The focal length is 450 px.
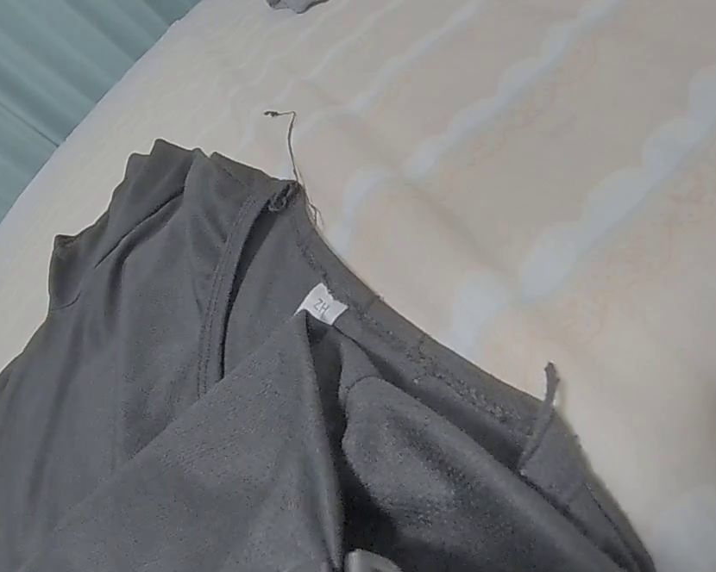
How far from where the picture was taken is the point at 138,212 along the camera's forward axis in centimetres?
28.1

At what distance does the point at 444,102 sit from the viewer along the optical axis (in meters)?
0.195

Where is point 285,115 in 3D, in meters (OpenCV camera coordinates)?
(-0.044, -0.105, 0.266)

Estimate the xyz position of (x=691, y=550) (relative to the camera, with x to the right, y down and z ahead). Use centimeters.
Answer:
(6.5, 4.9, 6.5)

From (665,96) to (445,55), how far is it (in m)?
0.118

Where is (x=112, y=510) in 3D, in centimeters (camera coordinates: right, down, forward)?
(-8.5, 7.6, 12.9)

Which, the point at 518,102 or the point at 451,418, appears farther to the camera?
the point at 518,102

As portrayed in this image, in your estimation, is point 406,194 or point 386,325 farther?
point 406,194

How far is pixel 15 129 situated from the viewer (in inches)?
51.69

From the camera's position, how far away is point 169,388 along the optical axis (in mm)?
173

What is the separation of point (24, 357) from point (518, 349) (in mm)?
346

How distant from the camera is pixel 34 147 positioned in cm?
137.4

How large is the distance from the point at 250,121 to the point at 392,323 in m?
0.214

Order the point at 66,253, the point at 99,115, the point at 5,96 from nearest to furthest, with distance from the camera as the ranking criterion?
1. the point at 66,253
2. the point at 99,115
3. the point at 5,96

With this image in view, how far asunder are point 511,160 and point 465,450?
105 mm

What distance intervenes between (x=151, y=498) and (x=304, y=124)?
0.202m

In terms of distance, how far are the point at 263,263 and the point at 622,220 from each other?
0.441 feet

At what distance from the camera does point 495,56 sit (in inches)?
7.70

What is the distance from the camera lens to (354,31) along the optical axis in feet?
0.961

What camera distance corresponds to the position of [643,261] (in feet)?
0.349

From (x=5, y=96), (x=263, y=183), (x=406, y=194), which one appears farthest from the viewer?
(x=5, y=96)

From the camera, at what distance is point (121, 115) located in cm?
69.0

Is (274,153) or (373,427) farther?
(274,153)
